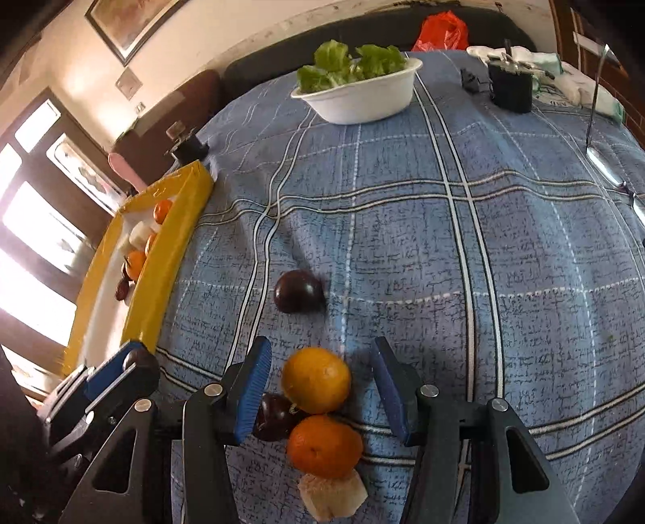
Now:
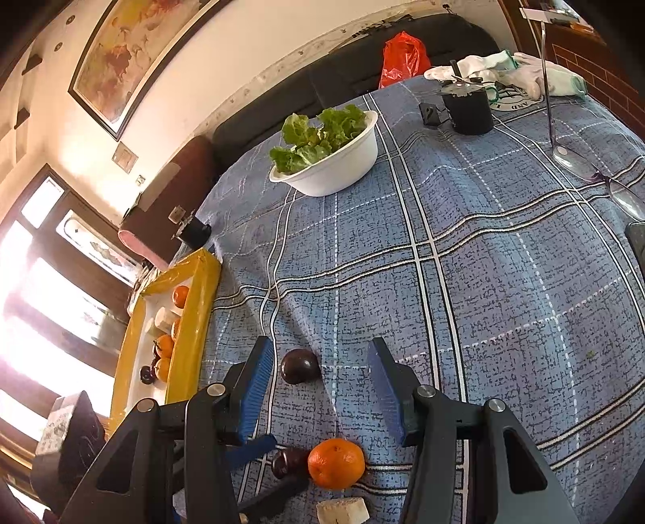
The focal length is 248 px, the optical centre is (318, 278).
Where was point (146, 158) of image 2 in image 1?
[150, 86]
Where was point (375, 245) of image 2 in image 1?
[402, 174]
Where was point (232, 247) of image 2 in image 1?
[230, 165]
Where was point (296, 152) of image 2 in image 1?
[327, 76]
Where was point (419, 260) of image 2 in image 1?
[452, 198]
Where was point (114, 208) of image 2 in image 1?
[108, 134]
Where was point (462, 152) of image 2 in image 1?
[500, 119]
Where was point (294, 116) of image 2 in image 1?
[333, 43]
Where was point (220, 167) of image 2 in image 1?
[227, 100]
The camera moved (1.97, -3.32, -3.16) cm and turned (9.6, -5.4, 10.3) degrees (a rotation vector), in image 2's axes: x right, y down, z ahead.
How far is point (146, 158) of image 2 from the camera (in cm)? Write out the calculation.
In image 1: (150, 86)
Lens distortion: too large to triangulate
Depth by eye ~ 170.9 cm
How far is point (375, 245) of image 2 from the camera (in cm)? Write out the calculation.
In image 1: (402, 174)
Lens distortion: too large to triangulate
Depth by eye ~ 20.7 cm
